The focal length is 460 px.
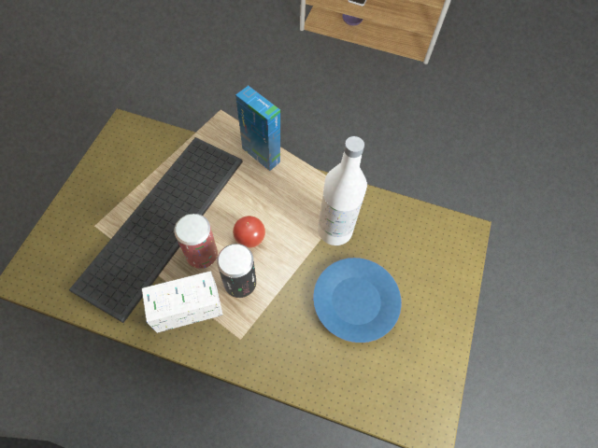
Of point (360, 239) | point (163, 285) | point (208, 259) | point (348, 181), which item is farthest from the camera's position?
point (360, 239)

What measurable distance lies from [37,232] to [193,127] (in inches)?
39.40

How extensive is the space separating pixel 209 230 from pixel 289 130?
1110mm

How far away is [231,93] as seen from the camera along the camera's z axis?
6.424 ft

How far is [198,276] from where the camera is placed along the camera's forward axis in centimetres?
84.9

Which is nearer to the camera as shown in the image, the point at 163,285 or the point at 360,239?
the point at 163,285

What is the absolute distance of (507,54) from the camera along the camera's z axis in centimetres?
212.6

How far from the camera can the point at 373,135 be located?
187.9 cm

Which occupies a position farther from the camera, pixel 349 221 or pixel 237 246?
pixel 349 221

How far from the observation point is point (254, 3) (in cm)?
223.1

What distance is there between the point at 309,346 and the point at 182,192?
0.430m

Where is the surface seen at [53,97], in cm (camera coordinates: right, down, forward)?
(-102.7, -53.0, 191.5)

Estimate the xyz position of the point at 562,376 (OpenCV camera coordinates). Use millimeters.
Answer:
(838, 487, 1459)

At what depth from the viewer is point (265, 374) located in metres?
0.848

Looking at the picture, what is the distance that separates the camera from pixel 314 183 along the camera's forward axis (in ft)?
3.426

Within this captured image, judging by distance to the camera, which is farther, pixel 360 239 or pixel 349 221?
pixel 360 239

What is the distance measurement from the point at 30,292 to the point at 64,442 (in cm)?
66.8

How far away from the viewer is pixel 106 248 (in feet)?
3.065

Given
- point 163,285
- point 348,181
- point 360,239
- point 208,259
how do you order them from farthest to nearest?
point 360,239 > point 208,259 > point 163,285 > point 348,181

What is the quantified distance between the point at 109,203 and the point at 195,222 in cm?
27.4

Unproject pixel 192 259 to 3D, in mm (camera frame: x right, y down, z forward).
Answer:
(-208, 71, 897)

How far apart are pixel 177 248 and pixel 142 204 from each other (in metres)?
0.132

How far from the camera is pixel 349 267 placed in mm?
939
